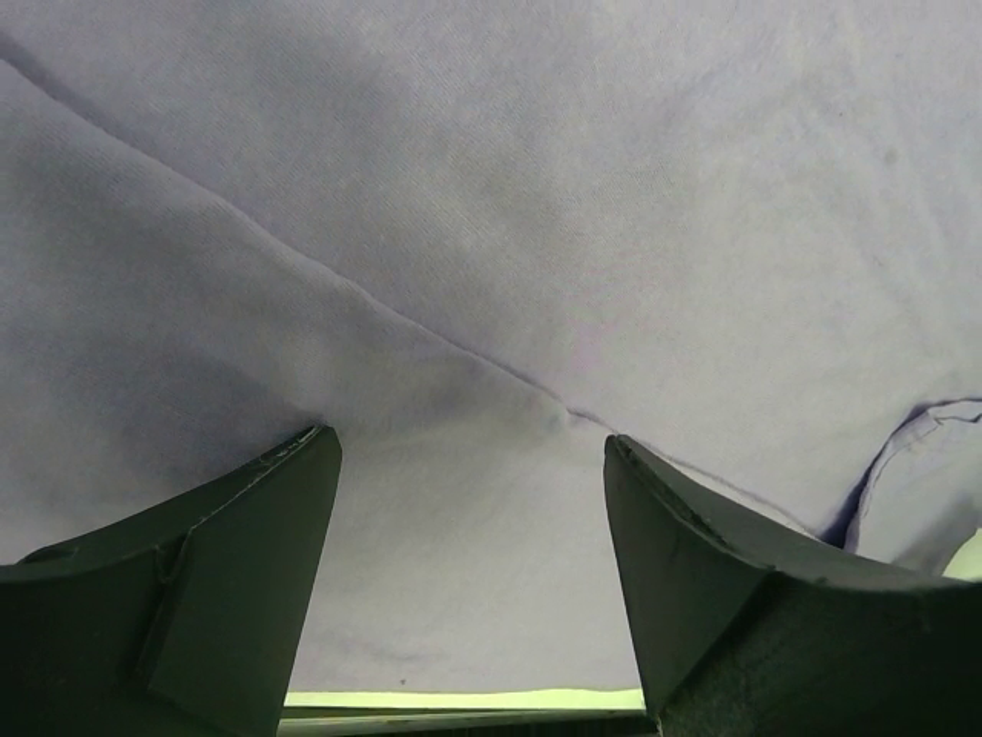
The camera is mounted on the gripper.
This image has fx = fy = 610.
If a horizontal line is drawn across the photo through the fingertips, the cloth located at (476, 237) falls above it.
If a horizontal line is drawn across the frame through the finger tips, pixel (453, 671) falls below it.
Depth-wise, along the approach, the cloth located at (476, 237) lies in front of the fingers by 33 millimetres.
